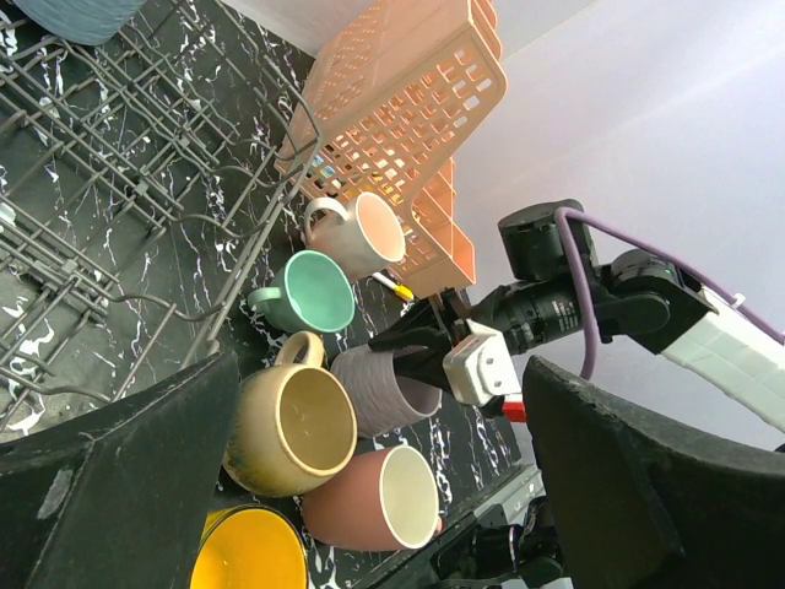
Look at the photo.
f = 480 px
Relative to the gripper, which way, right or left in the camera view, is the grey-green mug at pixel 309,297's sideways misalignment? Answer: left
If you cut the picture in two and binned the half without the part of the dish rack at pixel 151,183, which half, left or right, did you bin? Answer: right
